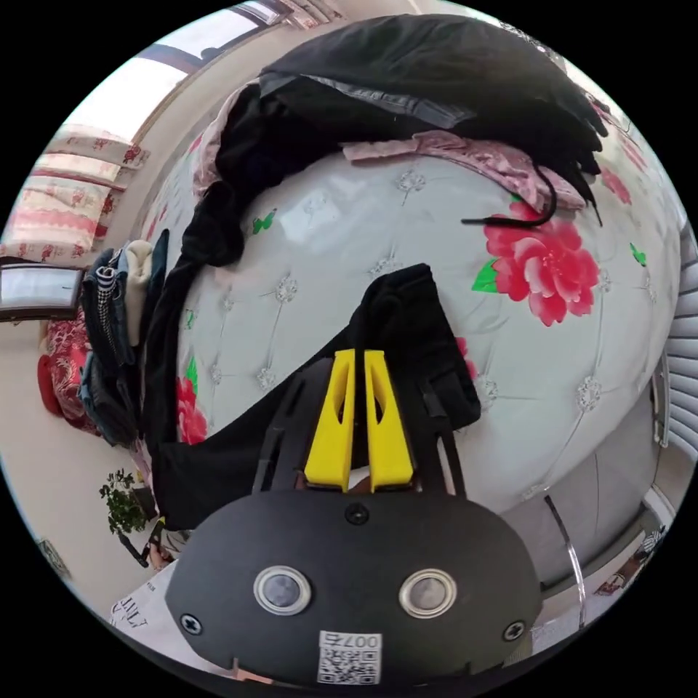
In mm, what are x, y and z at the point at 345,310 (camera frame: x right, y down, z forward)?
(-8, -66, 289)

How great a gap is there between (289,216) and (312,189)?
2.70 inches

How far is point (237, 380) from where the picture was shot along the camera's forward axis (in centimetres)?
38.3

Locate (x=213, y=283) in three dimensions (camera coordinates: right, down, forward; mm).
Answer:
(-339, -179, 421)

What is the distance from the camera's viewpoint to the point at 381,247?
0.266 meters

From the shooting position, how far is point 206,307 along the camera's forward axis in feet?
1.414

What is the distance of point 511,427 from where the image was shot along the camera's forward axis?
205 mm

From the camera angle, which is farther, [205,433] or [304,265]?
[205,433]

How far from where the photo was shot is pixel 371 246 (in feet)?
0.892

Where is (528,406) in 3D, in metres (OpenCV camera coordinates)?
(0.227, 0.063, 0.197)

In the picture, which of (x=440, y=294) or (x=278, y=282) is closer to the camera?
(x=440, y=294)

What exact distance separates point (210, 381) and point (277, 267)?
31.6 cm

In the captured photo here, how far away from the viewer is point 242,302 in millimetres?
373

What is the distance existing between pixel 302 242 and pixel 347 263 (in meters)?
0.104

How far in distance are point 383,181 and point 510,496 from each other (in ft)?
1.710

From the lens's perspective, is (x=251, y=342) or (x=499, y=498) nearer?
(x=499, y=498)

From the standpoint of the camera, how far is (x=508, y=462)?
0.666 ft

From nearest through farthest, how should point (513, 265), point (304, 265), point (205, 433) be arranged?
point (513, 265)
point (304, 265)
point (205, 433)

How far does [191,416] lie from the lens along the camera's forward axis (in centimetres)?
48.7

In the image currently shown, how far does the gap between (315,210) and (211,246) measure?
0.249m

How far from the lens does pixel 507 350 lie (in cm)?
21.0

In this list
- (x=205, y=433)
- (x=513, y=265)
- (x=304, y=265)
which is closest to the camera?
(x=513, y=265)

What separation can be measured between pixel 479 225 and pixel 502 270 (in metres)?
0.071
